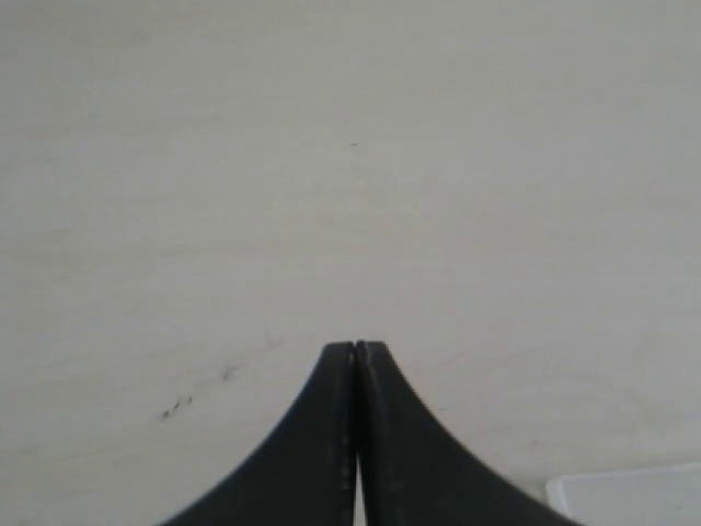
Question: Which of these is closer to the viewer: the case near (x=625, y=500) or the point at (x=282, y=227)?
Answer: the case near (x=625, y=500)

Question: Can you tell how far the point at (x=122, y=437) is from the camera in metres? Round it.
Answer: 0.22 meters

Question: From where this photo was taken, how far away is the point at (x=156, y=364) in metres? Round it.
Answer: 0.23 meters

